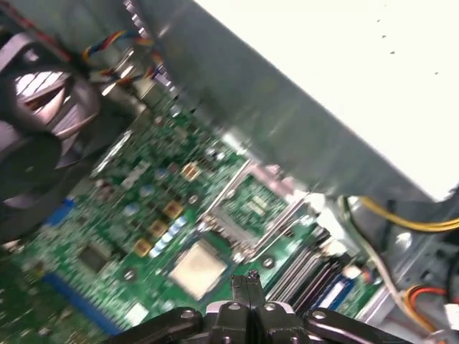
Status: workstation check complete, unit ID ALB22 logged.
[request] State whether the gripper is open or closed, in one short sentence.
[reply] The gripper looks closed, with its fingers meeting in the middle.
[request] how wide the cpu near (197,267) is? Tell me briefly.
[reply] Close to 3.8 cm.
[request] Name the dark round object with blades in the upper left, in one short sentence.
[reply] It is a cooling fan.
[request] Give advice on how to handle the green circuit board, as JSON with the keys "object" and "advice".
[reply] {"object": "green circuit board", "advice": "Avoid static discharge, touch it gently, and do not press on or scrape its small components."}
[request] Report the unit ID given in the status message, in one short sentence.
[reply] The unit ID is ALB22.
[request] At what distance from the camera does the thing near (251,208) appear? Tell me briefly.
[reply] About 22.1 cm from the camera.
